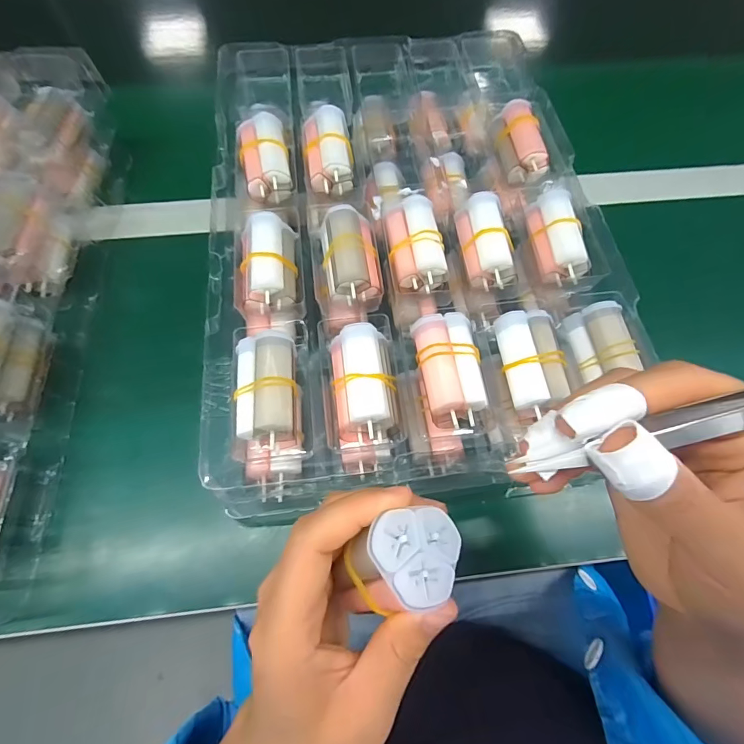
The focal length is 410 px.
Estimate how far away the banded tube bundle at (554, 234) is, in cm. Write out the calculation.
Endpoints: (547, 182), (573, 283)
Real size ~ 7.3 cm
Size in pixels = sqrt((573 - 547)**2 + (283 - 182)**2) = 104 px
Depth = focal length * real size / size in pixels = 410 * 7.3 / 104 = 28.8 cm
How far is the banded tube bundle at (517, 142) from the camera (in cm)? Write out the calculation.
Endpoints: (506, 103), (533, 180)
Real size ~ 6.5 cm
Size in pixels = sqrt((533 - 506)**2 + (180 - 103)**2) = 82 px
Depth = focal length * real size / size in pixels = 410 * 6.5 / 82 = 32.5 cm
